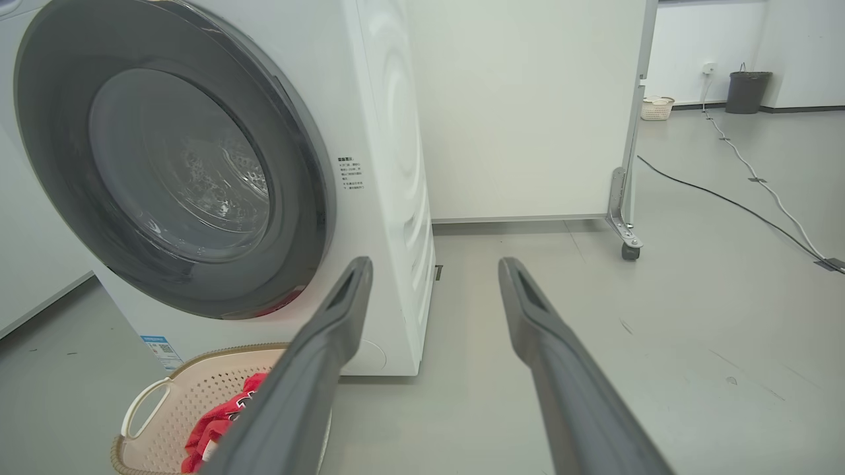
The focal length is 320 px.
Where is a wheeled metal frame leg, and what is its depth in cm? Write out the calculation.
Position in the image: (632, 245)
Opposite edges: (612, 176), (630, 260)
Size in pixels = sqrt((630 - 612)^2 + (260 - 176)^2) = 86 px
Real size: about 27.2 cm
Depth = focal length * real size / size in pixels = 320 * 27.2 / 86 = 101.2 cm
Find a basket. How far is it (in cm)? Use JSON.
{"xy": [206, 381], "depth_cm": 62.1}
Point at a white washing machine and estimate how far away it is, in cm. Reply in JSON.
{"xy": [218, 126], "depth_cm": 43.8}
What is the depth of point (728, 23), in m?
2.260
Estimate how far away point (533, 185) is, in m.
1.061
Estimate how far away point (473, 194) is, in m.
1.111
